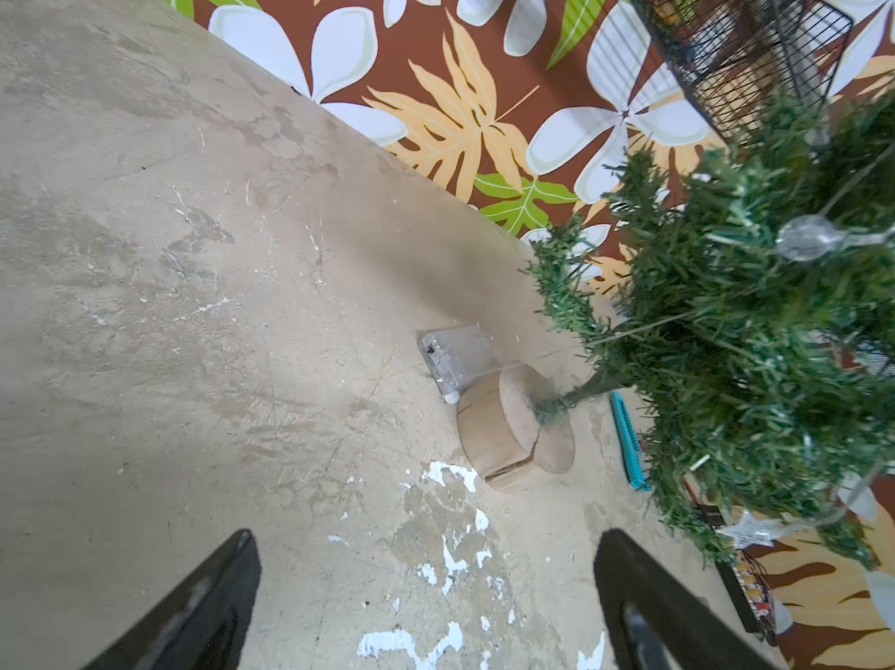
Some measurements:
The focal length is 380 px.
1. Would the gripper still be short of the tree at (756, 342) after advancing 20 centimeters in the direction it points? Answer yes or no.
no
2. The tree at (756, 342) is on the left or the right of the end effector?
right
